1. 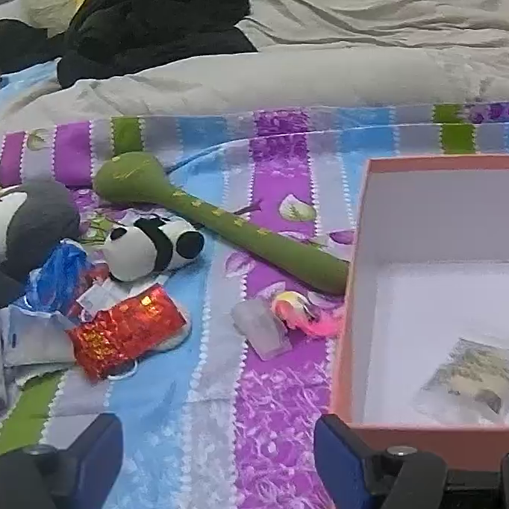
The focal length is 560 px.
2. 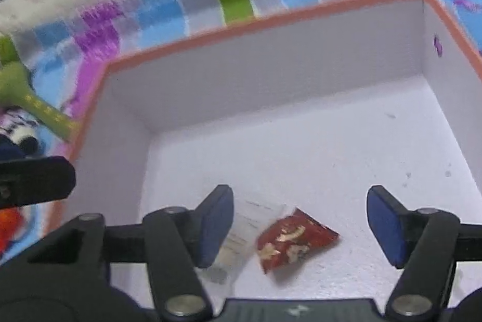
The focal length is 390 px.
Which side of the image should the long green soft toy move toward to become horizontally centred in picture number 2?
right
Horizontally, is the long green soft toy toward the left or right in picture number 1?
left
